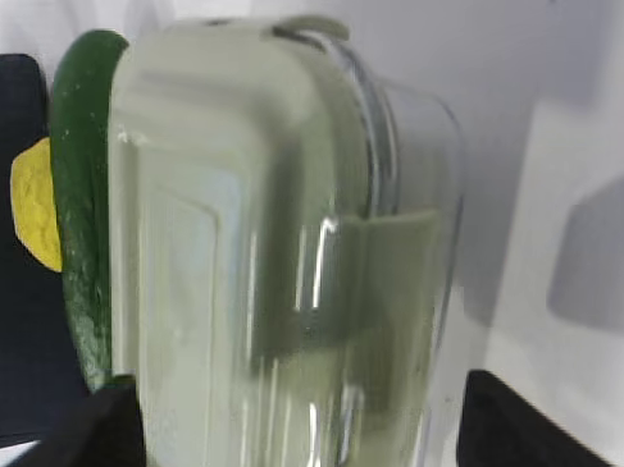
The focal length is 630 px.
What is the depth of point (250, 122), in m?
0.12
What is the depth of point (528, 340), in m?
0.15
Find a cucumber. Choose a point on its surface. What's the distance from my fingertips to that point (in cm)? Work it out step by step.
Where the fingertips would meet: at (296, 415), depth ≈ 12.1 cm
Cucumber: at (82, 90), depth ≈ 25.2 cm
Forward = object depth - fingertip depth = 25.2 - 12.1 = 13.1 cm
Right of the fingertips ≈ -8.6 cm
Down from the fingertips ≈ -10.3 cm
Distance = √(forward² + right² + down²) = √(13.1² + (-8.6)² + (-10.3)²) = 18.8 cm
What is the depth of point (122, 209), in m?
0.17
